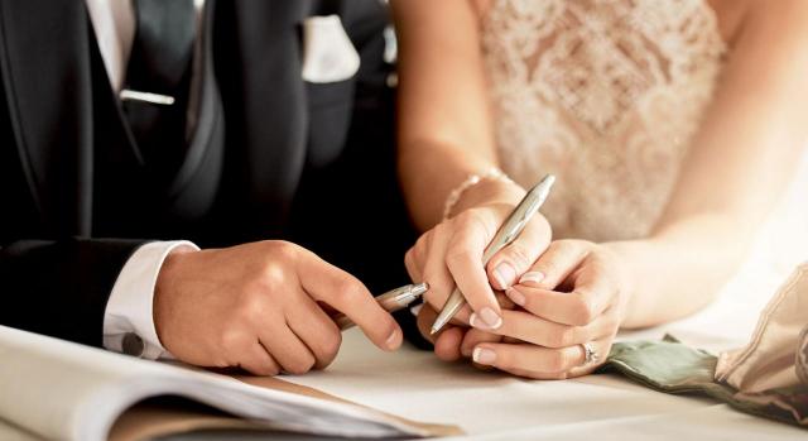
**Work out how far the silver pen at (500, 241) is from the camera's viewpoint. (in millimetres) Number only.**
1015

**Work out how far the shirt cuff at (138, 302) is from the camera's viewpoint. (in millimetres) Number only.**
1009

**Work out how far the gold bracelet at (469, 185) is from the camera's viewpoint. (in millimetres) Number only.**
1229

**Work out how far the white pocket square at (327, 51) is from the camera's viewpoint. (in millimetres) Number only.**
1315

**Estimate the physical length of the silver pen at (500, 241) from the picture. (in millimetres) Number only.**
125

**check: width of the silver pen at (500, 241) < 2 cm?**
yep

